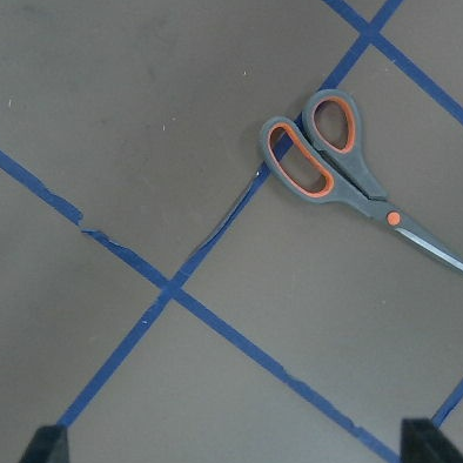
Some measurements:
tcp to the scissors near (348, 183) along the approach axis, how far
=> About 10.1 inches along the axis.
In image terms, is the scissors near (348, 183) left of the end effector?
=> No.
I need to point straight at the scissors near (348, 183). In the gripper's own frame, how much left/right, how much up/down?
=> Move the gripper 4.1 inches to the right and 2.8 inches up.
